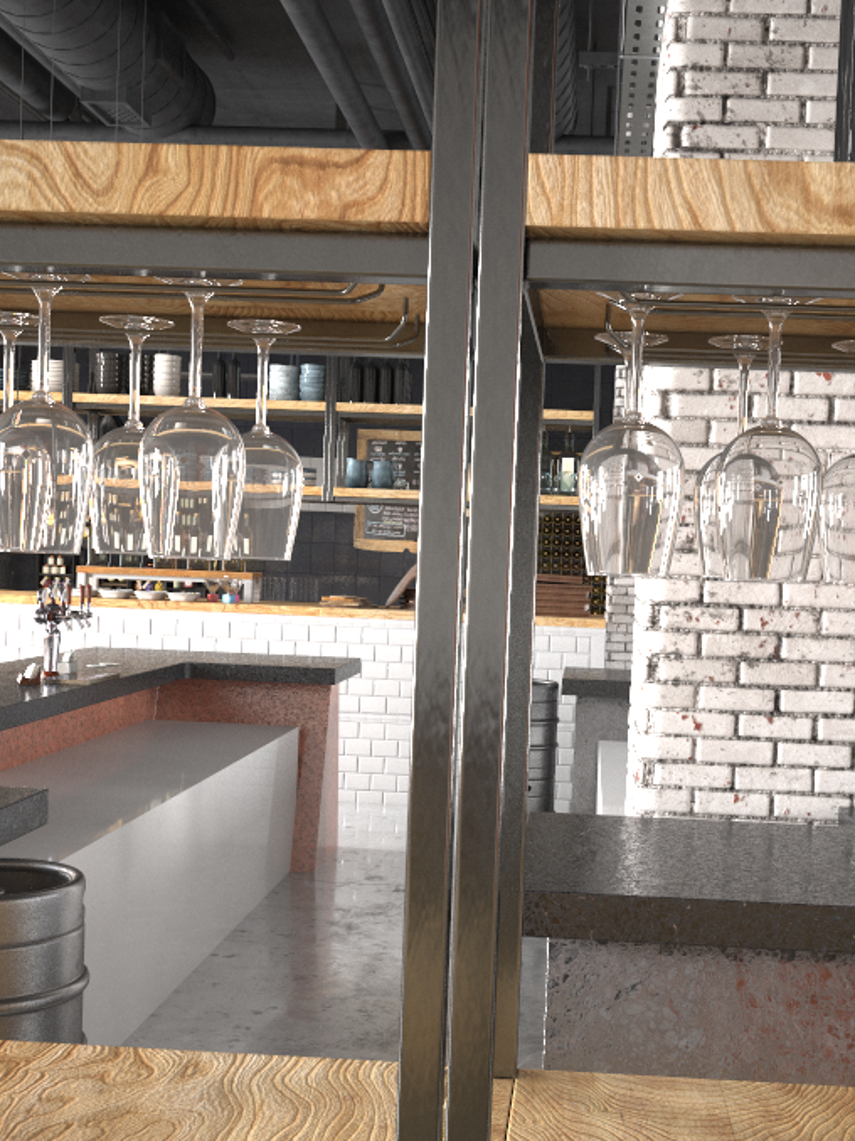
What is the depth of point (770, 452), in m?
1.347
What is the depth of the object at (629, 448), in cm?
140.3
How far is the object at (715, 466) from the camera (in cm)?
168.3
